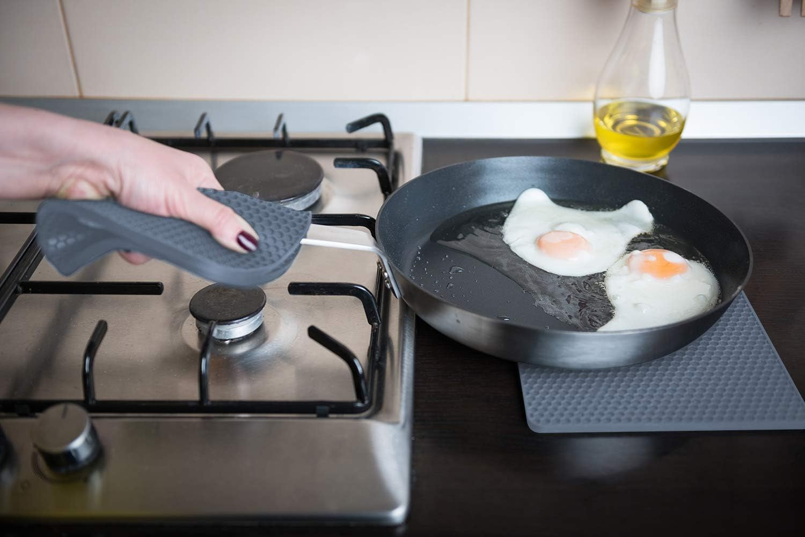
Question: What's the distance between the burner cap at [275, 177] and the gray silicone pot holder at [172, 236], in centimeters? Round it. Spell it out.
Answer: Twenty-five centimetres

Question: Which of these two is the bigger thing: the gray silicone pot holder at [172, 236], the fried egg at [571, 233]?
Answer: The gray silicone pot holder

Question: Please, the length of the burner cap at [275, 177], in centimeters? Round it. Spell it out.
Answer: Nine centimetres

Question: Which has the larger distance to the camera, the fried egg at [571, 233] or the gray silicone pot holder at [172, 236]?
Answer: The fried egg

